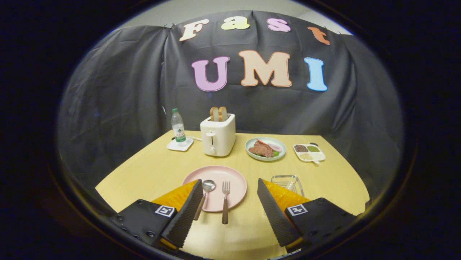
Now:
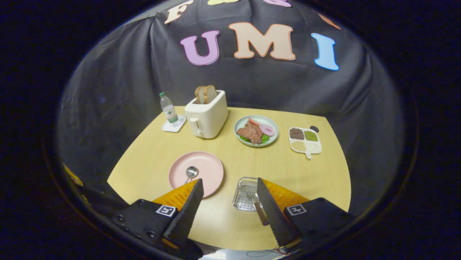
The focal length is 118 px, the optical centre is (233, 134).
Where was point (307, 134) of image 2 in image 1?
[309, 148]
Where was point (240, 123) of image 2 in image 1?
[249, 143]
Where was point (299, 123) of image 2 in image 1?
[300, 141]
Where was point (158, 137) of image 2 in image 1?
[162, 155]
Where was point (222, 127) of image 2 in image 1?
[232, 147]
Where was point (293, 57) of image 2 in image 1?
[289, 84]
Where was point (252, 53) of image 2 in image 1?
[256, 81]
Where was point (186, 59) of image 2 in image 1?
[195, 83]
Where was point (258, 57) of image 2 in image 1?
[261, 86]
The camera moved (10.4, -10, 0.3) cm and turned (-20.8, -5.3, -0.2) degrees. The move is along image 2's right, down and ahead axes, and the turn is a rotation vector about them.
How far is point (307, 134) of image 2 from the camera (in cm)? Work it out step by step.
Same point in image 1: (309, 148)
Lens distortion: too large to triangulate
Estimated depth ≈ 48.3 cm
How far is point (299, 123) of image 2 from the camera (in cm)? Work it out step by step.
Same point in image 1: (300, 141)
Lens distortion: too large to triangulate
Estimated depth ≈ 57.4 cm
